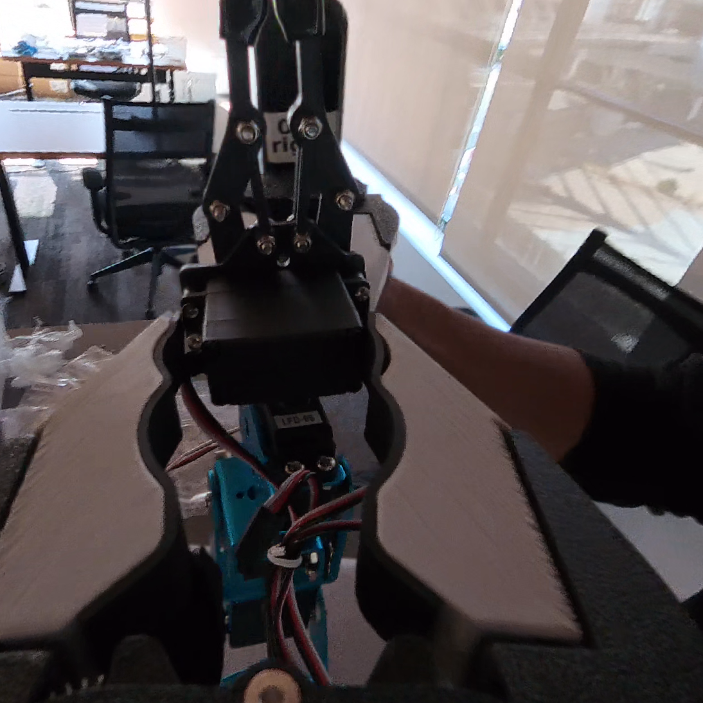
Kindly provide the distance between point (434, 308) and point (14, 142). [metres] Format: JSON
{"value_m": 2.37}
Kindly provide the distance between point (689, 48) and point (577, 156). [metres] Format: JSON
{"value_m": 0.42}
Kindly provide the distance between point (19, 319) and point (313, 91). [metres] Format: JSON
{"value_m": 2.64}
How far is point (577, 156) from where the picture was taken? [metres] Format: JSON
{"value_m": 2.04}
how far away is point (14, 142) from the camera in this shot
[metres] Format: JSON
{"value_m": 2.02}
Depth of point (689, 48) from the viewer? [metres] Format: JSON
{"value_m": 1.69}
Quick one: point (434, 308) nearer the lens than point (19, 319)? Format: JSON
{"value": true}
